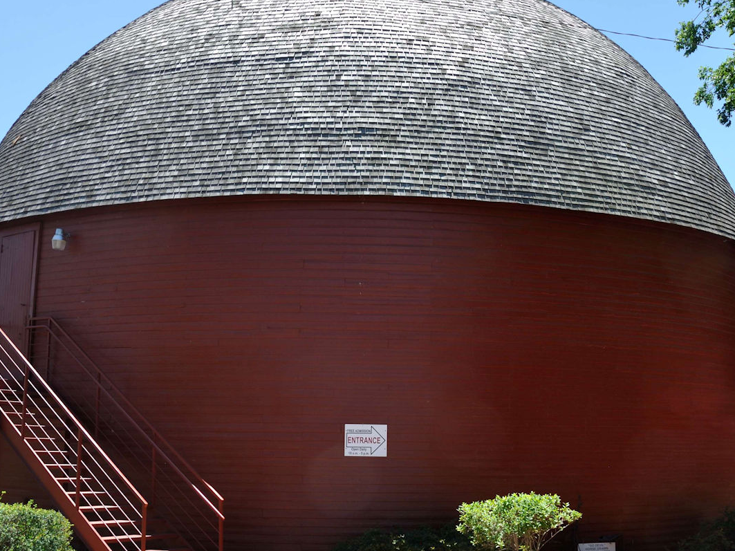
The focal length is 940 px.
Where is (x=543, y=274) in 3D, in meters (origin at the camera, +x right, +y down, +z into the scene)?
(2.60, -0.02, 13.77)

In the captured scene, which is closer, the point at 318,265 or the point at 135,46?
the point at 318,265

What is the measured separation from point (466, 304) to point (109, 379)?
5.34m

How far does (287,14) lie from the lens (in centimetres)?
1635

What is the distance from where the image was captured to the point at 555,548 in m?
13.3

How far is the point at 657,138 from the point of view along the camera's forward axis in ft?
53.1

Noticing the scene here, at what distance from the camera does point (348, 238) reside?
43.8 ft

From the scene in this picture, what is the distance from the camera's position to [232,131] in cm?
1420

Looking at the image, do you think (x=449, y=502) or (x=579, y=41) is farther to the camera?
(x=579, y=41)

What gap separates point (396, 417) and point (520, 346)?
2.11m

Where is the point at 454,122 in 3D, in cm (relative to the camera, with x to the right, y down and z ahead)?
(132, -230, 1420)

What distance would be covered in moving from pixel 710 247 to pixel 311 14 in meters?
7.85

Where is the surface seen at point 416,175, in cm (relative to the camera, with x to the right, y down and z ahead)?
(70, -141, 1336)

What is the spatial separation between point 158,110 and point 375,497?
6939 mm

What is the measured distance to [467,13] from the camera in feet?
54.7

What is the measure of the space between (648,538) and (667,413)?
195 cm

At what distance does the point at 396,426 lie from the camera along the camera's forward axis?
42.6ft

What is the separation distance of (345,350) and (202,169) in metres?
3.39

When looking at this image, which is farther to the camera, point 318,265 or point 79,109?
point 79,109

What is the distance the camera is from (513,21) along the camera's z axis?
55.7 ft

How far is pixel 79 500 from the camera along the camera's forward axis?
11.7 m
